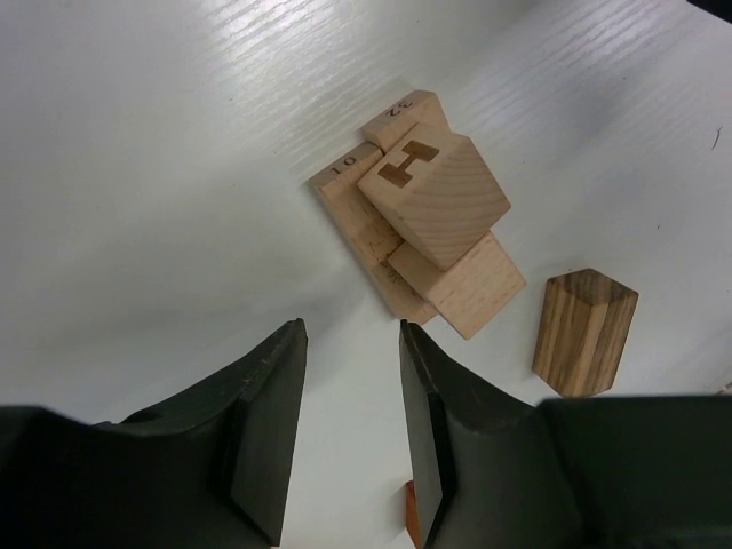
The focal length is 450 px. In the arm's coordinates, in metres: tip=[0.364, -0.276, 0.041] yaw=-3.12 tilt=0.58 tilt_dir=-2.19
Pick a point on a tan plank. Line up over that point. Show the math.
Tan plank: pixel (469, 294)
Where the gripper would land: (322, 291)
Offset right in the picture ≈ 0.038 m
Offset up in the picture ≈ 0.011 m
Picture right, in the arm's axes = (cos(yaw), sin(yaw)) = (cos(-3.12), sin(-3.12)) = (-1.000, -0.022)
Picture up, in the arm's axes = (-sin(yaw), cos(yaw)) = (0.022, -1.000)
Move = offset right · picture right + offset up · picture up = 0.038 · (-1.000, -0.022) + 0.011 · (0.022, -1.000) = (-0.038, -0.012) m
Goal = tip + move = (0.364, -0.276) + (-0.038, -0.012) = (0.326, -0.288) m
Distance to move = √((-0.038)² + (-0.012)²) = 0.040 m
Lined up to begin with (within 0.02 m)? 0.040 ≥ 0.02, so no
